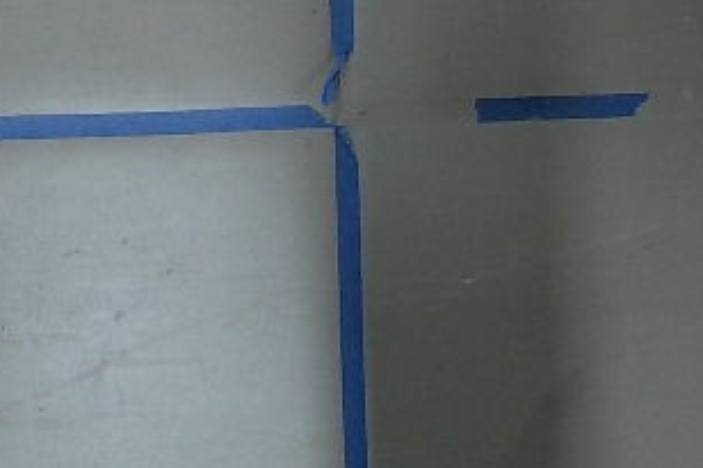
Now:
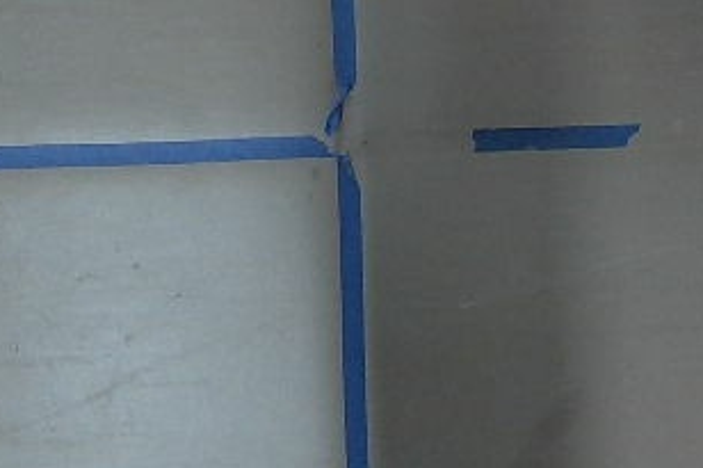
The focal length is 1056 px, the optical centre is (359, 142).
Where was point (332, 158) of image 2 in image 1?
[329, 129]
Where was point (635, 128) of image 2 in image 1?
[643, 97]
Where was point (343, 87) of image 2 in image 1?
[340, 55]
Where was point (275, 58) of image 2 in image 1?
[269, 24]
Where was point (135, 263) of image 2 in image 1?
[125, 238]
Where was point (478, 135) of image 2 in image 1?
[480, 105]
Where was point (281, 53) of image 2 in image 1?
[276, 19]
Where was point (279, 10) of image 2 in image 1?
out of view
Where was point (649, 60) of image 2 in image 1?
[658, 27]
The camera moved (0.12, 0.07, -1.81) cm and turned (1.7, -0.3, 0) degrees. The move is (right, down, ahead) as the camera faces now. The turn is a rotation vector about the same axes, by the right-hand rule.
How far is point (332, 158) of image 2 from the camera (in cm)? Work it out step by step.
In image 1: (329, 129)
Lens distortion: small
With the camera's turn undone = (329, 129) rotated by (-1.7, 0.3, 0) degrees = (335, 160)
Parallax in x = 335 − 332 = 3 px, too small to triangulate
Estimated depth ≈ 47.2 cm
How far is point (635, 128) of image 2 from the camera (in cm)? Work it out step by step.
In image 1: (643, 97)
Lens distortion: small
With the camera's turn undone = (643, 97) rotated by (-1.7, 0.3, 0) degrees = (649, 128)
Parallax in x = 649 − 635 = 14 px
Pixels from centre = 649 − 359 = 290 px
Depth = (focal length × move right − pixels from centre × move ahead) / parallax = (1056 × 0.12 − 290 × (-1.81)) / 14 = (126.72 − (-524.9)) / 14 = 651.62 / 14 = 46.5 cm
